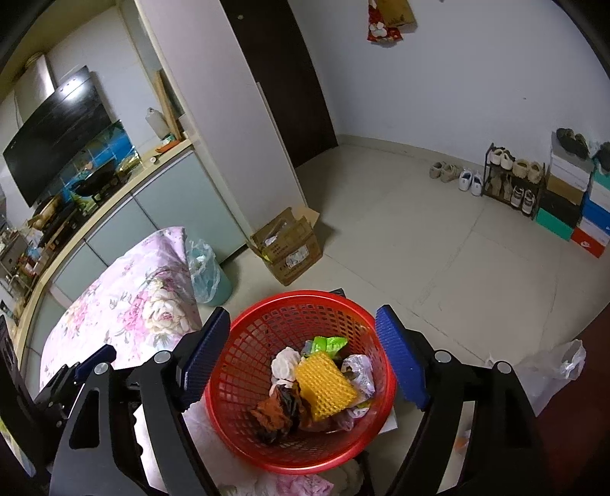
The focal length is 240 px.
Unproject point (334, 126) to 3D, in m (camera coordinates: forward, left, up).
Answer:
(2.139, -0.321, 1.269)

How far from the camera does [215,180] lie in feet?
3.443

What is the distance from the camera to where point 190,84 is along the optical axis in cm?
63.6

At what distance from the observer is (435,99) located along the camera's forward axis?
1.157 meters

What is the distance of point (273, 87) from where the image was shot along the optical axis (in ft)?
5.296

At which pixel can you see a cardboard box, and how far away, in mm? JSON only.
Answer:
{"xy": [292, 248], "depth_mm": 1081}

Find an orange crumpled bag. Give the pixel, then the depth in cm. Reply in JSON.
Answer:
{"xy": [273, 412], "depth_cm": 22.5}

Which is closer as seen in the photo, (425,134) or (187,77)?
(187,77)

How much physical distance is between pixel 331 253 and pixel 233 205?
21.96 inches

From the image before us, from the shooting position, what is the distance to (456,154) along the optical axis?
4.401 feet

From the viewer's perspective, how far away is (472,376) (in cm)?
6.1

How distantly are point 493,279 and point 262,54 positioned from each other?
2.177 meters

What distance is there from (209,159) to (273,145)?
28.8 cm

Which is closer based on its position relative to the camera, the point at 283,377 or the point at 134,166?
the point at 283,377

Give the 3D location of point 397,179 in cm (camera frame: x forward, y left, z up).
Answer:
(150.2, -66.0, 50.3)

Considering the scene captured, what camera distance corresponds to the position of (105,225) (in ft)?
2.789

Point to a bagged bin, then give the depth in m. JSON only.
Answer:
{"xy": [206, 271], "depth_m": 1.067}

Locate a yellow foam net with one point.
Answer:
[324,384]

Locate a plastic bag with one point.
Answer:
(553, 370)

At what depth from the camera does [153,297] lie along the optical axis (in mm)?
331

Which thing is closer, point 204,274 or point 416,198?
point 204,274

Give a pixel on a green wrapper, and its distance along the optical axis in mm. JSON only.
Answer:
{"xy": [328, 343], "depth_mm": 294}

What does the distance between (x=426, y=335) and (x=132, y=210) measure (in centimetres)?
142.3
